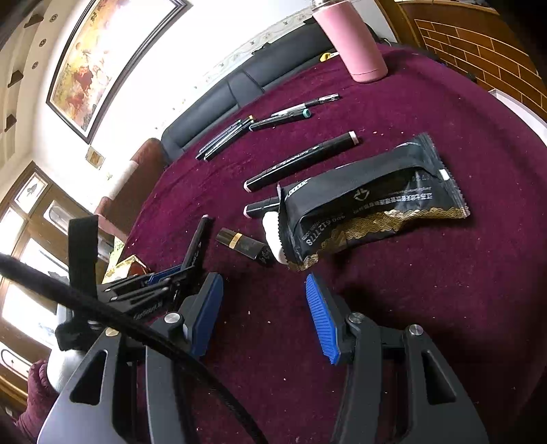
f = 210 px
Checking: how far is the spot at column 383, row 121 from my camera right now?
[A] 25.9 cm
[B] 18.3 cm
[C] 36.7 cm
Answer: [B]
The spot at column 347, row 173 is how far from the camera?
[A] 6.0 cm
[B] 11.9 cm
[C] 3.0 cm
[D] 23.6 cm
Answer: [B]
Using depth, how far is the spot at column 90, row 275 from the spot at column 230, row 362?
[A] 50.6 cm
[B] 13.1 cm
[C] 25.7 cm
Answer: [B]
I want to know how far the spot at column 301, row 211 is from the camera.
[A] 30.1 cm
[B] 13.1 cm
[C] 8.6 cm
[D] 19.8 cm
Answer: [B]
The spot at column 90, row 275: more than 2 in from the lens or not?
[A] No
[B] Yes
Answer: [B]
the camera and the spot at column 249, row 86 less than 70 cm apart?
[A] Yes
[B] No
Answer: [B]
